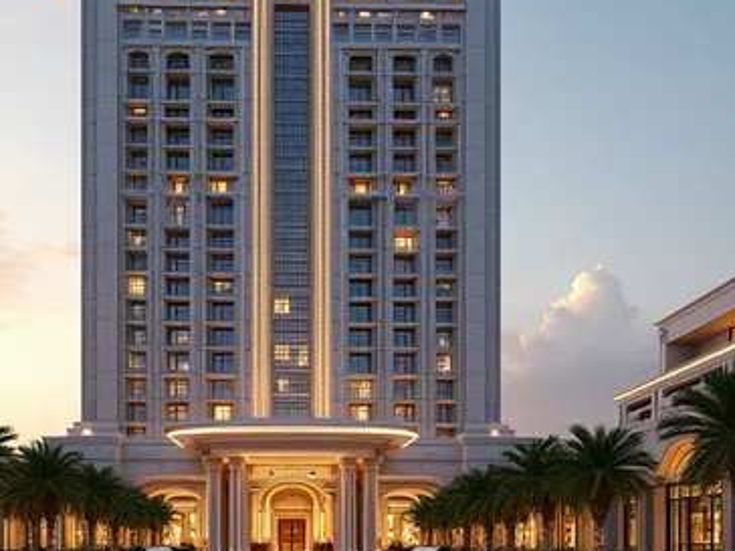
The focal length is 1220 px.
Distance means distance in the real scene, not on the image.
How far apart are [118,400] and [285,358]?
35.6ft

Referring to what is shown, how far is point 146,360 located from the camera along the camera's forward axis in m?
76.1

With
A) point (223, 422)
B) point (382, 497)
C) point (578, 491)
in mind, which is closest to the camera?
point (578, 491)

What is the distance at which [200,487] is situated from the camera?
7364 centimetres

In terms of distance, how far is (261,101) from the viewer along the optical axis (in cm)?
7814

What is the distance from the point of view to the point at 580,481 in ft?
120

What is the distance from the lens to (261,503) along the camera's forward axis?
78787 millimetres

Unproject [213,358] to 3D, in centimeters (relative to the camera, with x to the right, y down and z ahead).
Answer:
(-984, 526, 7707)

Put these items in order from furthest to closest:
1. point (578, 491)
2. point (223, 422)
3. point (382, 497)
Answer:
point (382, 497) > point (223, 422) > point (578, 491)

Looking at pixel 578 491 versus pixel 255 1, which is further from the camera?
pixel 255 1

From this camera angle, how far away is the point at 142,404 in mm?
75787

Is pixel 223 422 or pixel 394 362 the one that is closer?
pixel 223 422

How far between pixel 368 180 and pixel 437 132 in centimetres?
553

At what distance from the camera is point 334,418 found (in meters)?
68.2

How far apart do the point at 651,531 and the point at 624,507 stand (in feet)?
12.2

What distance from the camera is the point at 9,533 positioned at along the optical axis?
217 ft

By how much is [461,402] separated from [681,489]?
29.1 m

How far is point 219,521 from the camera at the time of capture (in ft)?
212

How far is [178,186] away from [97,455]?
720 inches

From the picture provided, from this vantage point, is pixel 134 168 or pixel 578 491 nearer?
pixel 578 491

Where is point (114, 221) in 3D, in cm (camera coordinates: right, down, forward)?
(-1610, -347, 7659)

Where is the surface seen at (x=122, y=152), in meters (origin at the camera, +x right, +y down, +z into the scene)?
(-15.78, -7.93, 77.56)

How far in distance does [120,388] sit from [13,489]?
34836mm
